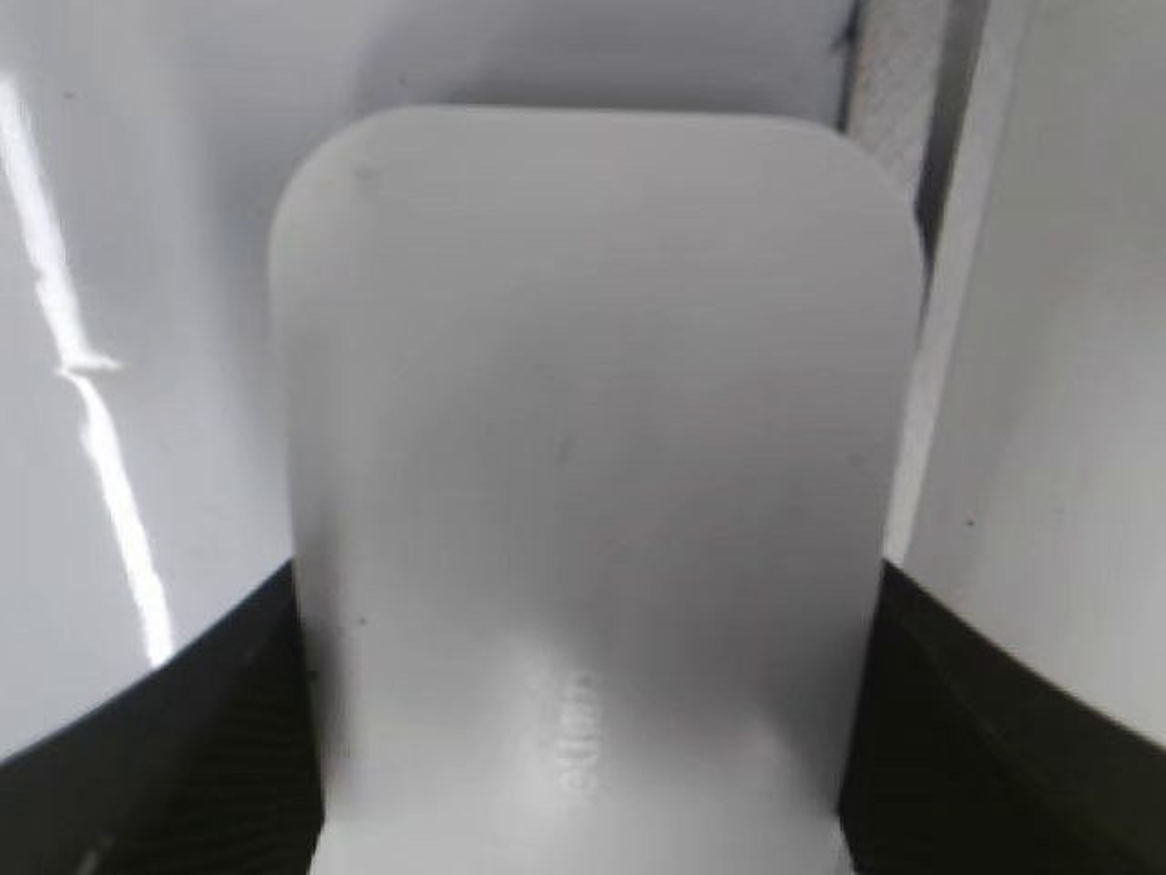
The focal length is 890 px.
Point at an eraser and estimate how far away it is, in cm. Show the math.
Pixel: (583, 422)
Edges: (292, 490), (888, 490)
Apparent span = 888 − 292 = 596 px
True span ≈ 6.3 cm
Depth = focal length × true span ÷ apparent span = 890 × 6.3 ÷ 596 = 9.4 cm
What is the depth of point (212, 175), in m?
0.114
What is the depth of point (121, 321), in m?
0.125
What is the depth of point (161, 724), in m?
0.077
